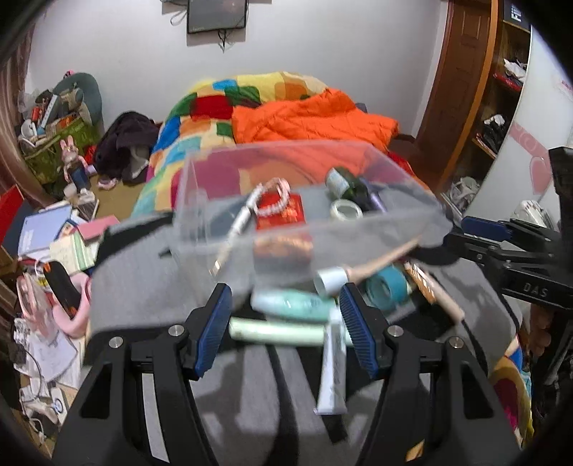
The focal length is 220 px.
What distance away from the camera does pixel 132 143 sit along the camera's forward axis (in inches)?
25.67

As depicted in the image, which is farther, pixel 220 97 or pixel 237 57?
pixel 237 57

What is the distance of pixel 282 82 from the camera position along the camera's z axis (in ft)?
2.464

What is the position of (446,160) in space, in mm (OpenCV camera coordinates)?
(1579, -703, 1669)

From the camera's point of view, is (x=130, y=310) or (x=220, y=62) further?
(x=220, y=62)

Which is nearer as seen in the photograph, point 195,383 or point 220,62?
point 195,383

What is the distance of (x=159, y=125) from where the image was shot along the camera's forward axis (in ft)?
2.743

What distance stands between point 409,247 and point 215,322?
0.657 ft

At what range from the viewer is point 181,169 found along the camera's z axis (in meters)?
0.460

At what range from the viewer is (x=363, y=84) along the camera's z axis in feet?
5.145

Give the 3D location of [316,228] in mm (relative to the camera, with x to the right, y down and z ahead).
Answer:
(21, -3, 158)

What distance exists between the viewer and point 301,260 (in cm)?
18.4

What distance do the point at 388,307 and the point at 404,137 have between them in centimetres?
262.2

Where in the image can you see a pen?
(235,229)

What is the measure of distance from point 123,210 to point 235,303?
2.293 feet

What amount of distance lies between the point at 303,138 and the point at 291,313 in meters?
0.482

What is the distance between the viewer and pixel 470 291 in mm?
201

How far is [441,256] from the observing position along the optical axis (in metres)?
0.245

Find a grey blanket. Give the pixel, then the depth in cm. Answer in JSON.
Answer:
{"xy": [143, 287], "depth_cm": 18.1}
